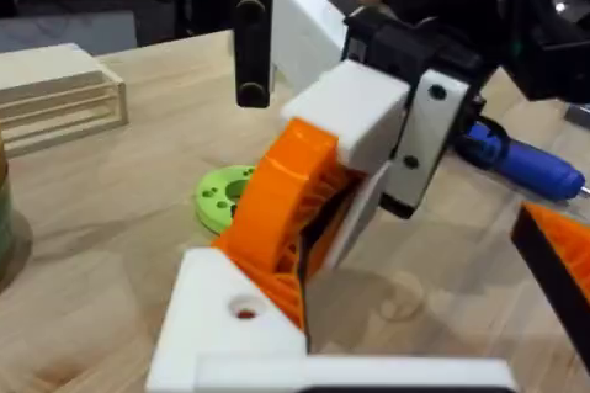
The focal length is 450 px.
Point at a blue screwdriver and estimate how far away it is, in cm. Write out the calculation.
Pixel: (535, 169)
Endpoints: (520, 185), (540, 149)
Span in pixels = √((540 - 520)² + (185 - 149)²) = 41 px
True span ≈ 4.8 cm
Depth = focal length × true span / span in pixels = 450 × 4.8 / 41 = 52.7 cm
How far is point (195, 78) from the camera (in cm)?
61.9
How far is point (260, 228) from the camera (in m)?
0.139
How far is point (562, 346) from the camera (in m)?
0.363
